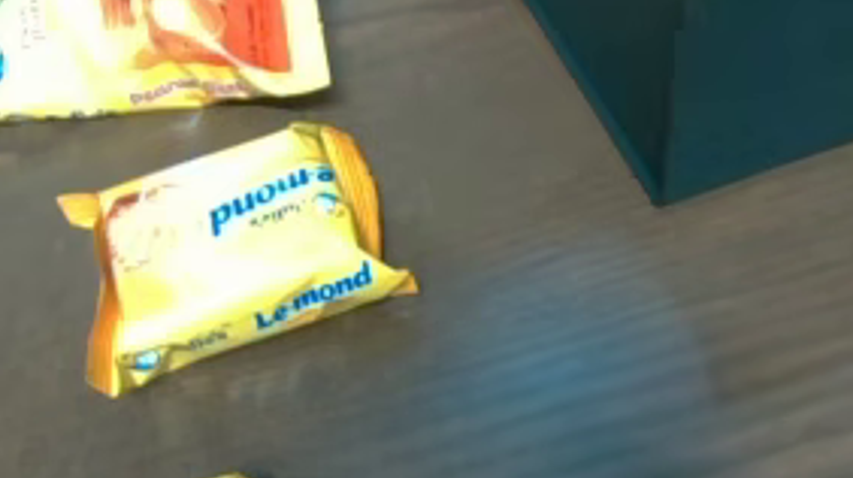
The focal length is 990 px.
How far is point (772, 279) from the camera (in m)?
0.247
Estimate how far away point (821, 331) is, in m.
0.237
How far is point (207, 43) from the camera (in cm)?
28.0
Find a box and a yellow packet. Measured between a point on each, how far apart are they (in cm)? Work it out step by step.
Box: at (766, 22), depth ≈ 21.8 cm
Yellow packet: at (234, 237), depth ≈ 23.9 cm
Offset across the image ≈ 13.2 cm
Depth offset = 23.9 - 21.8 = 2.1 cm
Straight-line distance = sqrt(offset across the image^2 + depth offset^2) = sqrt(13.2^2 + 2.1^2) = 13.4 cm
